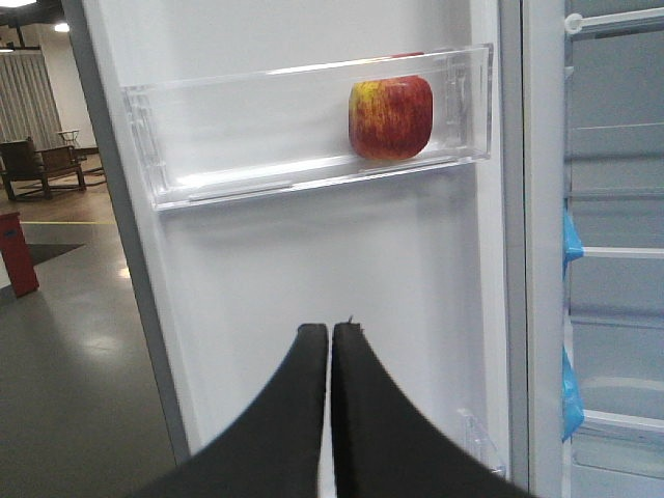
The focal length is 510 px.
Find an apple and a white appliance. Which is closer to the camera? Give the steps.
Apple: at (390, 111), depth ≈ 41.2 cm
White appliance: at (427, 246), depth ≈ 51.3 cm
Compare the depths: 41.2 < 51.3
Answer: apple
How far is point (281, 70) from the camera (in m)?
0.43
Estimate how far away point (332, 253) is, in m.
0.50
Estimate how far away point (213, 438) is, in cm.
48.9
